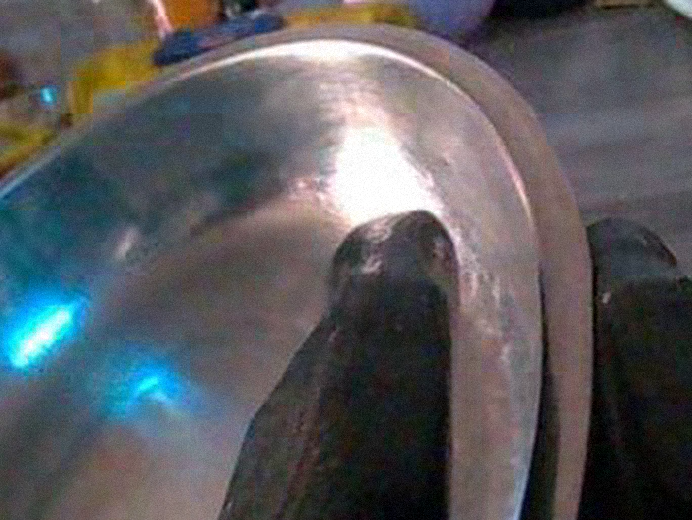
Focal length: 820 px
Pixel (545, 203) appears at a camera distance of 93 mm.
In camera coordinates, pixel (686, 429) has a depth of 61 mm.
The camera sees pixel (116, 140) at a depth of 183 mm.
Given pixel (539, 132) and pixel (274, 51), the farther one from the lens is pixel (274, 51).
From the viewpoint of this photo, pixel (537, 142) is 104 mm away.
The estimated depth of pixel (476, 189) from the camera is 122 mm.
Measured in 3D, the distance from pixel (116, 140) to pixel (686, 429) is 148 mm.
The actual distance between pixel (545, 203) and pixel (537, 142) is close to 14 mm.
